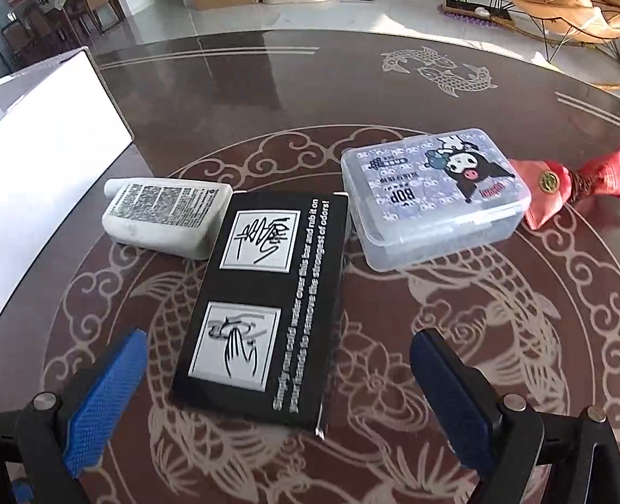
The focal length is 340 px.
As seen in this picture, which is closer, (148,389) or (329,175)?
(148,389)

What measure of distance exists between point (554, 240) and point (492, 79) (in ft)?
0.610

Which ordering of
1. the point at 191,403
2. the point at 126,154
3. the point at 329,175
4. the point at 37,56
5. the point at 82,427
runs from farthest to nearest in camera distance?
the point at 37,56 > the point at 126,154 > the point at 329,175 > the point at 191,403 > the point at 82,427

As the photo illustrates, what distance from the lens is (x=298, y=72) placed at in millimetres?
293

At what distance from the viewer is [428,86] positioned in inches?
10.09

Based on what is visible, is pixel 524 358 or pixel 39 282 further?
pixel 39 282

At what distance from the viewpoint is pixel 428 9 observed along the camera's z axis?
168.3 centimetres

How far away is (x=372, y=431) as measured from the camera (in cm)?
12.6

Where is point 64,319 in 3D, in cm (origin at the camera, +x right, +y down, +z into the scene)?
(-15.6, 4.6, 17.1)

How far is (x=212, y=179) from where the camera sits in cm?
22.1

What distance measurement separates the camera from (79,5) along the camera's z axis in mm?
2512

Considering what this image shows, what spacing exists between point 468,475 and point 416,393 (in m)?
0.047

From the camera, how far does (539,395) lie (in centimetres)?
12.0

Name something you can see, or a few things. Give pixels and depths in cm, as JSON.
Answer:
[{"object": "white rectangular bottle", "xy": [167, 216], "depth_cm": 18.5}, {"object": "flat black cardboard box", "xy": [265, 304], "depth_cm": 12.6}]

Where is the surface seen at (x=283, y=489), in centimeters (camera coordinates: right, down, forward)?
(-0.8, 10.0, 11.6)

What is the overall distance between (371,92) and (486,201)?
16.3cm

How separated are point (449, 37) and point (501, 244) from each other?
179.2 cm

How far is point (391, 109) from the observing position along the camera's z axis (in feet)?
0.792
